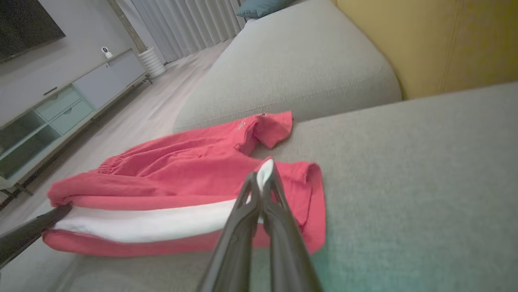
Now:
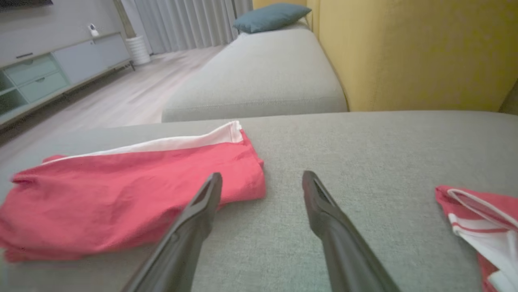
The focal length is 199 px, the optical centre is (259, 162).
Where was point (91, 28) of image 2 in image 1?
[105, 51]
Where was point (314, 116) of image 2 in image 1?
[369, 117]
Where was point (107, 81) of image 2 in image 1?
[129, 99]
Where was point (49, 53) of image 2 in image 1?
[71, 84]
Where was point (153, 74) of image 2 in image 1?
[169, 83]
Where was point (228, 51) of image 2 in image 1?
[236, 44]
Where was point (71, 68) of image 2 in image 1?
[93, 94]
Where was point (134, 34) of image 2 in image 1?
[145, 47]
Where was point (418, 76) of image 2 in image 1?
[516, 28]
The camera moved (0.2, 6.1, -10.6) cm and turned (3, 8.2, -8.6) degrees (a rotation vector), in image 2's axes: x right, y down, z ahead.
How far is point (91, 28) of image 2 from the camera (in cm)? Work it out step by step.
Same point in image 1: (105, 51)
Lens distortion: too large to triangulate
Depth ≈ 239.3 cm
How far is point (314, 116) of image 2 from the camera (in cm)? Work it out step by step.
Same point in image 1: (369, 117)
Lens distortion: small
With the camera's turn undone = (369, 117) rotated by (-3, -8.2, 8.6) degrees = (338, 144)
Parallax in y = 144 - 116 = 28 px
Pixels from centre = 144 - 162 = -18 px
Depth = (focal length · move down - pixels from centre · move ahead) / parallax = (199 · 6.1 - (-18) · (-10.6)) / 28 = (1213.9 - 190.8) / 28 = 1023.1 / 28 = 36.5 cm
